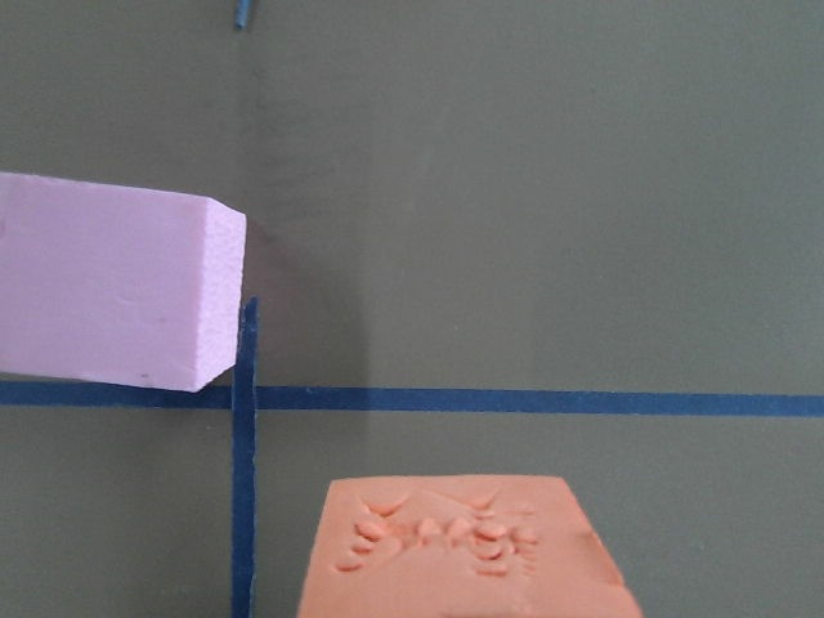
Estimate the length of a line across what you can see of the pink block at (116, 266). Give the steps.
True span: about 5.8 cm
Edges: (105, 381), (125, 189)
Apparent span = sqrt((125 - 105)^2 + (381 - 189)^2) = 193 px
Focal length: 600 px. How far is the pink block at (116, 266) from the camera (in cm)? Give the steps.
Distance from the camera = focal length * true span / apparent span = 600 * 5.8 / 193 = 18.0 cm
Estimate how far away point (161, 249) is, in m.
0.181
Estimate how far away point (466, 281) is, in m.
0.251
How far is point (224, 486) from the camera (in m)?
0.247
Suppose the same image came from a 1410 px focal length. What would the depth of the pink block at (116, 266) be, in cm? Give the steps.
Distance from the camera = focal length * true span / apparent span = 1410 * 5.8 / 193 = 42.4 cm
